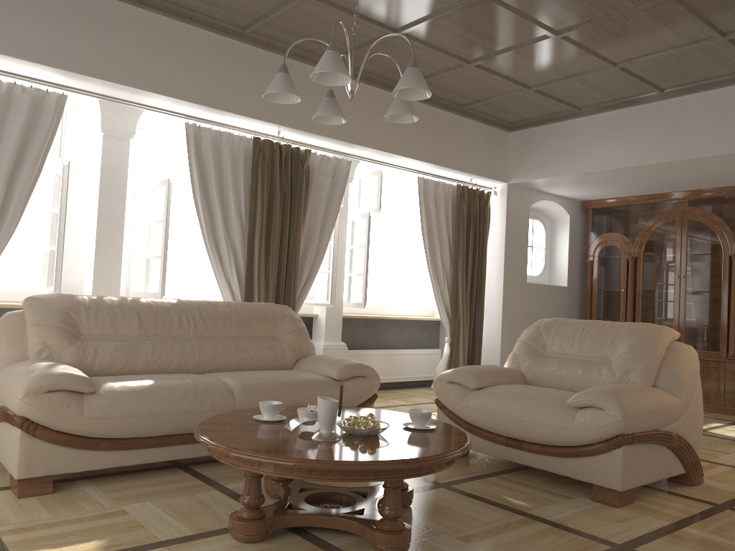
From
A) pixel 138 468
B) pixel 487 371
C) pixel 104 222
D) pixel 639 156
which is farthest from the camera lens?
pixel 639 156

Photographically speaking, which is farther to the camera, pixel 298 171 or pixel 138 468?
pixel 298 171

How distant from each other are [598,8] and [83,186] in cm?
393

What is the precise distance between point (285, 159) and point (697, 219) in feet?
14.6

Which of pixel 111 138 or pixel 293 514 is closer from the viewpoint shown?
pixel 293 514

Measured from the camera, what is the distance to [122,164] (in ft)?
15.7

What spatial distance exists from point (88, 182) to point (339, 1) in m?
2.39

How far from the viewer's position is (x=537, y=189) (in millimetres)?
7129

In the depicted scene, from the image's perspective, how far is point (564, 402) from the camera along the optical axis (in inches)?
135

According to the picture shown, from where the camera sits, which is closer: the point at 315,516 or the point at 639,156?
the point at 315,516

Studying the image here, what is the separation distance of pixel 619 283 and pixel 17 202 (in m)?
6.14

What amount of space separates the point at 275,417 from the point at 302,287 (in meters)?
2.59

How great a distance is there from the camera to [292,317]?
14.6ft

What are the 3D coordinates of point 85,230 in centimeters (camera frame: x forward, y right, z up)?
(495, -220, 35)

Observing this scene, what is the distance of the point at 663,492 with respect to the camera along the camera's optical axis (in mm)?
3412

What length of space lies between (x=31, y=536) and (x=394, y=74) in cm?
436

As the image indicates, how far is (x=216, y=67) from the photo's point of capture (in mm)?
4686

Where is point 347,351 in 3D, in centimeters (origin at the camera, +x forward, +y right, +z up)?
(609, -19, -72)

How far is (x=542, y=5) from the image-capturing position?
13.4ft

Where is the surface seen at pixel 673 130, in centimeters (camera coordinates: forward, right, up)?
(554, 266, 126)

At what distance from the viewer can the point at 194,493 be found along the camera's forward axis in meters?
2.98

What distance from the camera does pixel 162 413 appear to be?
317 cm

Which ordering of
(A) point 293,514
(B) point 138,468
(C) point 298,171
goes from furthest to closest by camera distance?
1. (C) point 298,171
2. (B) point 138,468
3. (A) point 293,514
